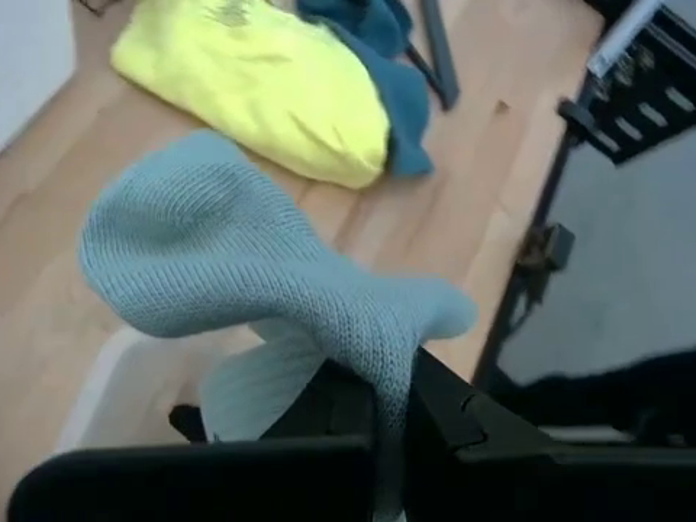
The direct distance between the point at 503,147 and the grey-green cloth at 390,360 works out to 53 cm.
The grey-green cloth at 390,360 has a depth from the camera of 8 cm.
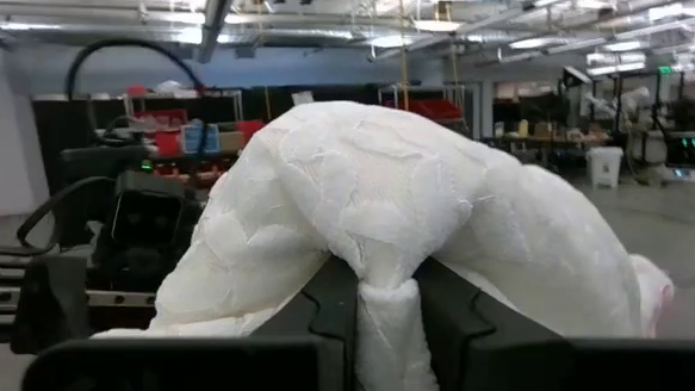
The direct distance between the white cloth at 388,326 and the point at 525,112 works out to 617 cm.
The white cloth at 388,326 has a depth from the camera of 7 cm.
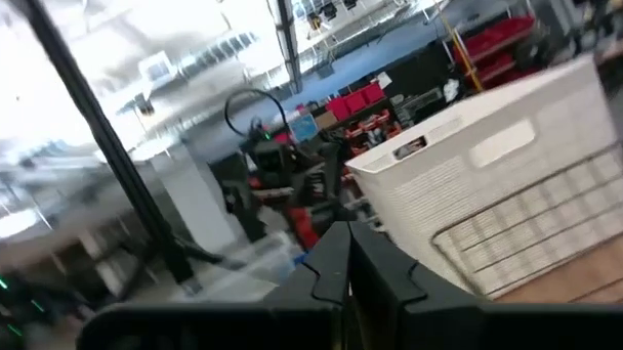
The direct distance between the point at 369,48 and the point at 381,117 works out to 303 cm.
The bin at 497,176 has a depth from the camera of 38 cm.
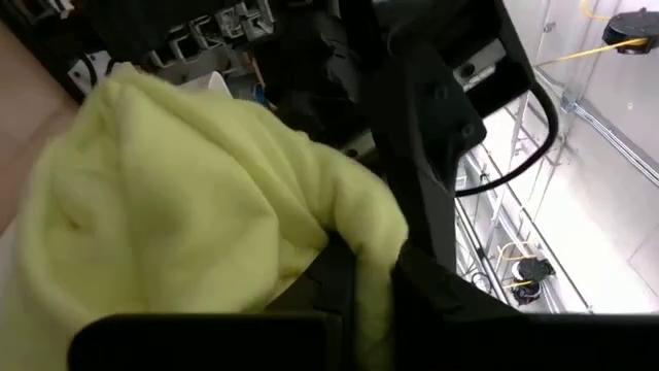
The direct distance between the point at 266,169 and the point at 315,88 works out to 11 cm.
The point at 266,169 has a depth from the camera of 9 cm.
